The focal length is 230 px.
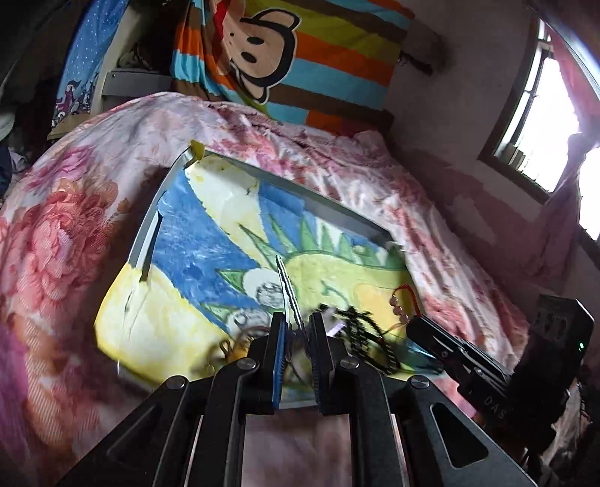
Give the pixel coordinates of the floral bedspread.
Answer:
(56,232)

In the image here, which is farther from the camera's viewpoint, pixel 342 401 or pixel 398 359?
pixel 398 359

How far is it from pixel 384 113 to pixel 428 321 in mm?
1843

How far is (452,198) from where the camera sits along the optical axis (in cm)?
108.1

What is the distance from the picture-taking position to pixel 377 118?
1349mm

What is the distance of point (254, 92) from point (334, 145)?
570mm

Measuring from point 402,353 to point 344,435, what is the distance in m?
0.111

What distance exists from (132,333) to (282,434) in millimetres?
123

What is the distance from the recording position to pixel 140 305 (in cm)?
11.9

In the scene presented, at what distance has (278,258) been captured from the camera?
0.245m

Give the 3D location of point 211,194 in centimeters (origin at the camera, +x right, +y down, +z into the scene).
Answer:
(-9.5, -7.5, 23.9)

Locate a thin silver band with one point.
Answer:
[289,293]

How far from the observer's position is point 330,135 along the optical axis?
1.274 meters

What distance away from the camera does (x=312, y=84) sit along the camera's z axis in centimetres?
114.5

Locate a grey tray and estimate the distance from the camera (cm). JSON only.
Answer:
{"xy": [144, 239], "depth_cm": 14.6}

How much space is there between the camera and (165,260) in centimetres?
15.9

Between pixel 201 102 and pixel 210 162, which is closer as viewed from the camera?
pixel 210 162

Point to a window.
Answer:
(540,124)

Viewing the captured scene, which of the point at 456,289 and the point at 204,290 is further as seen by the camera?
the point at 456,289

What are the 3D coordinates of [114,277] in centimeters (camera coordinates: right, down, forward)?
(-14.3, 1.3, 14.0)

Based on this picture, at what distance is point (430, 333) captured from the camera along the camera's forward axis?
0.153 m
